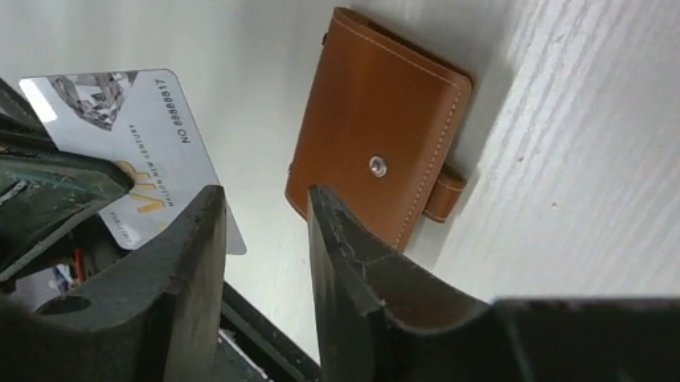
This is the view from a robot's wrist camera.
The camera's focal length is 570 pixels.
- If a pointer landed on the wallet @ (392,94) when it was meant for the silvery credit card @ (115,115), which direction would correct it, right or left?
- left
- If the silvery credit card @ (115,115) is pushed straight away from the wallet @ (392,94), which way does the silvery credit card @ (115,115) slide in the image, left or right?
- left
